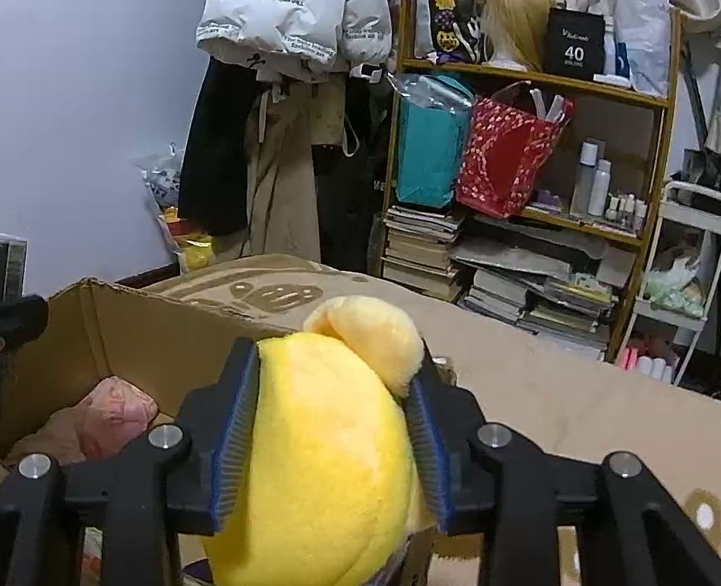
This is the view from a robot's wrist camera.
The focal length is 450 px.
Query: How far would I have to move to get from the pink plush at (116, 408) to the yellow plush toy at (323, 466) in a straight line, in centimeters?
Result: 24.4
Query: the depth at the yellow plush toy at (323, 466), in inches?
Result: 3.5
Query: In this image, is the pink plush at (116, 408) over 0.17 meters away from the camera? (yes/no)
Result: yes
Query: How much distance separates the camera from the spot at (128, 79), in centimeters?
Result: 100.7
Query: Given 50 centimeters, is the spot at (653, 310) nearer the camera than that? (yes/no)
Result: no
